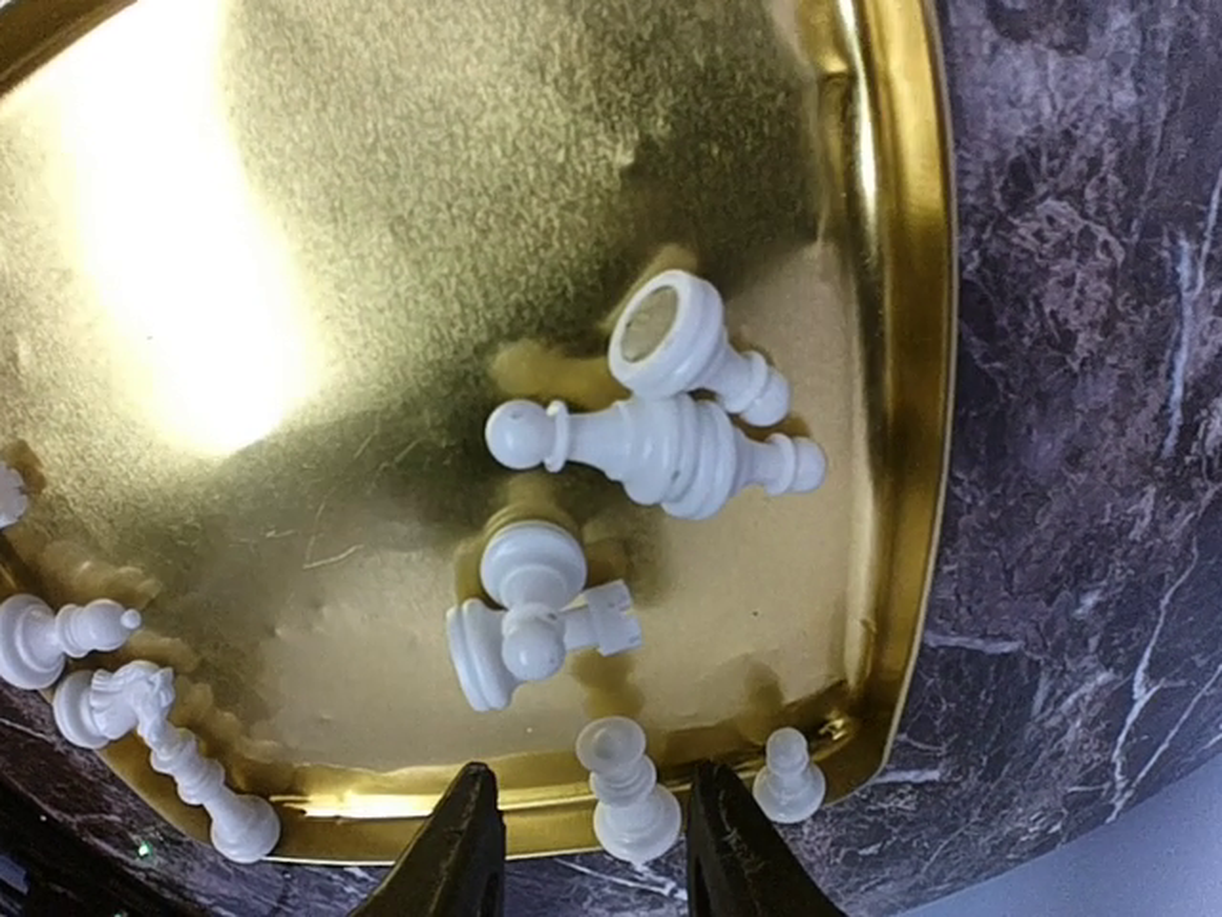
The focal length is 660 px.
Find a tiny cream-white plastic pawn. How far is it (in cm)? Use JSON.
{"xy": [669, 352], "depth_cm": 7.0}
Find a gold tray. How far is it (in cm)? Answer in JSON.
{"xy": [308, 230], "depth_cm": 7.3}
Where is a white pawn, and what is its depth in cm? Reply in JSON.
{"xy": [638, 820], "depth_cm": 12.0}
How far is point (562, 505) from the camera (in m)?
0.095
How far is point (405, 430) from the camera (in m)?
0.088
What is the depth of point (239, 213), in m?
0.071
